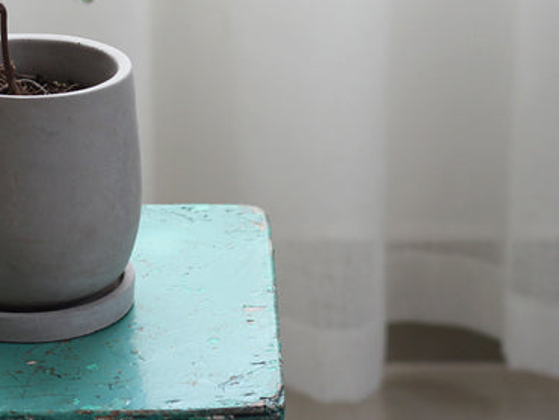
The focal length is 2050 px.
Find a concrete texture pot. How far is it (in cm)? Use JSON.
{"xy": [27, 177], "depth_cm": 120.6}
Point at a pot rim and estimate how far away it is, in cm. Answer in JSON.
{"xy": [29, 37], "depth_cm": 132.3}
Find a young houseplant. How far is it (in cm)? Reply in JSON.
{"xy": [80, 141], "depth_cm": 121.2}
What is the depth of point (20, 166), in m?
1.205
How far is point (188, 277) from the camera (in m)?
1.341
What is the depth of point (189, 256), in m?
1.372
